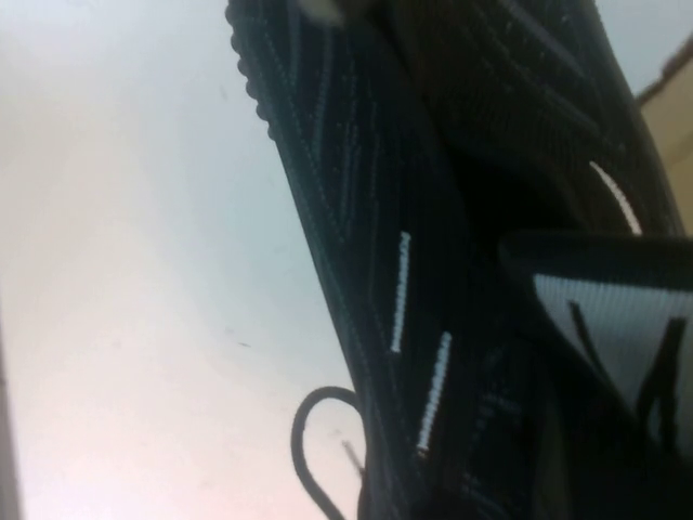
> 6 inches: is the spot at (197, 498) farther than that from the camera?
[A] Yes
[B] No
A
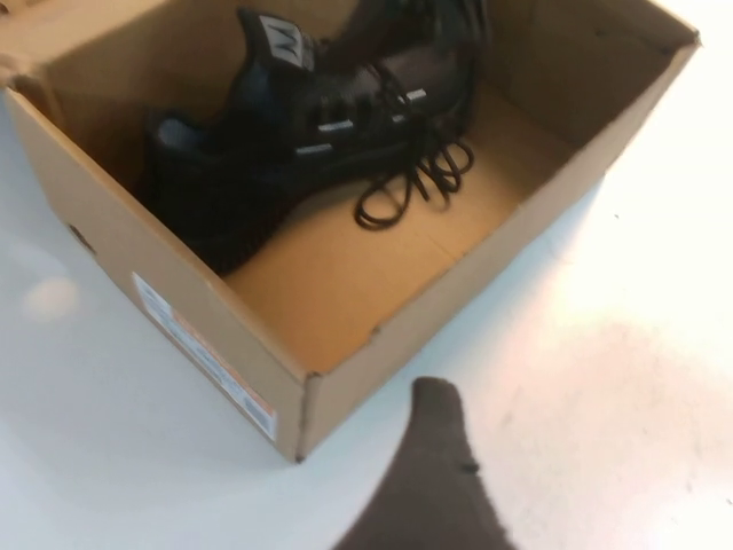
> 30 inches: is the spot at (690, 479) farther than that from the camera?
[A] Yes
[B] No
B
